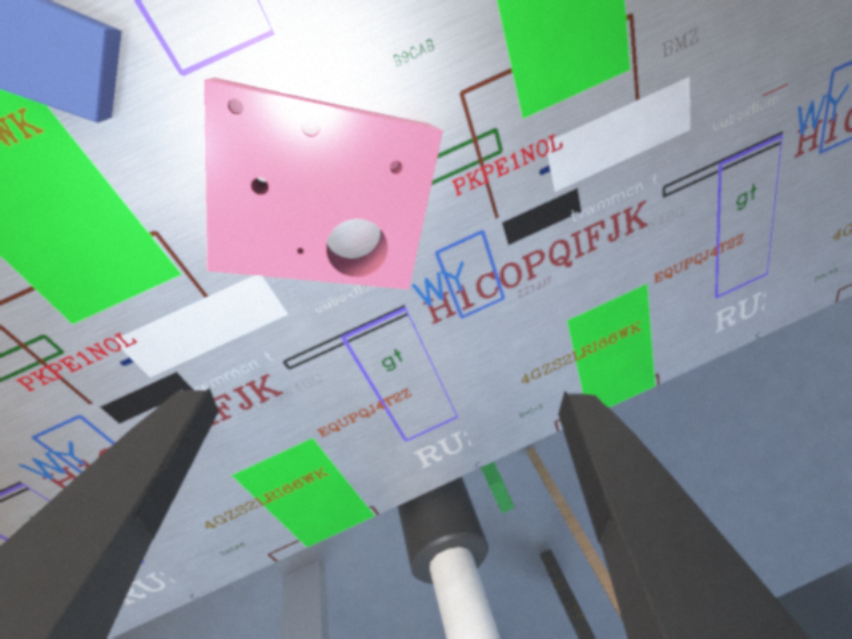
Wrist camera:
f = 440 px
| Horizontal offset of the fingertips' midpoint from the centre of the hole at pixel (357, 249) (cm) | 2 |
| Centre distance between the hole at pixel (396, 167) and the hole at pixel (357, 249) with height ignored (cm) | 5 |
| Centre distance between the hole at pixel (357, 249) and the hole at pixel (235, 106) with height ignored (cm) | 9 |
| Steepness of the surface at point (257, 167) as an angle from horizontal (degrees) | 0 |
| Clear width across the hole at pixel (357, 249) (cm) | 4 |
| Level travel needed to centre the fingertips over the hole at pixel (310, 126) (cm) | 5 |
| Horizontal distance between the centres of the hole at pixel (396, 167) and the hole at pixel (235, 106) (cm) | 8 |
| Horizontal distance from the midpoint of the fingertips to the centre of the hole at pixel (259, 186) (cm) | 5 |
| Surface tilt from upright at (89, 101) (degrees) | 89 |
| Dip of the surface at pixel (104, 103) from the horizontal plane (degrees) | 89 |
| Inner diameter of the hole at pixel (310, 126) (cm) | 1 |
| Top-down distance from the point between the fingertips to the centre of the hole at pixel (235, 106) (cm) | 7 |
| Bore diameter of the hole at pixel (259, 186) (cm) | 1 |
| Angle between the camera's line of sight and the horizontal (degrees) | 56 |
